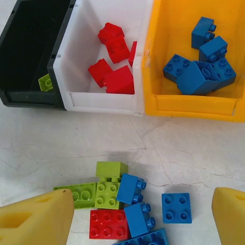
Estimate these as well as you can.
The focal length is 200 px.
required lateral move for the blue square brick @ (176,207): right
Cam-frame end effector up/down to face the blue square brick @ (176,207): down
the blue square brick @ (176,207) z-depth (centimeters): 22.2
